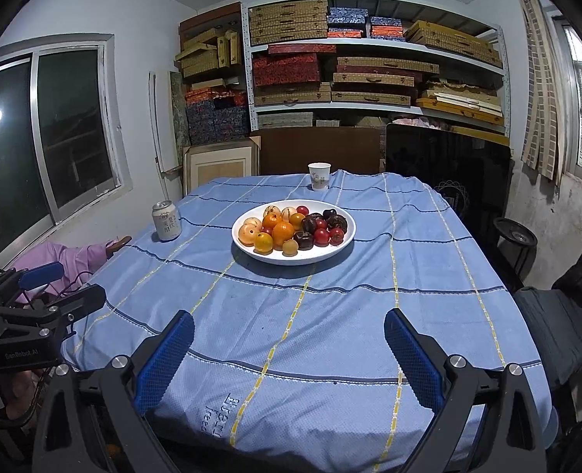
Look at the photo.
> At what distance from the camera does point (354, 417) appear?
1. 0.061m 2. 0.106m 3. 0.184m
3
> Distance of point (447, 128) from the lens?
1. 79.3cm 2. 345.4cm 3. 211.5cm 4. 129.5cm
4
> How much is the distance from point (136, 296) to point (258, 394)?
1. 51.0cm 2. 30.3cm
2
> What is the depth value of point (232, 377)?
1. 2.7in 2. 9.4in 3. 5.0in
2
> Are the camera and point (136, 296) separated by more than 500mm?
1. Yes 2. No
2
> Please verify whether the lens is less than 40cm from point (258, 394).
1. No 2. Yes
2
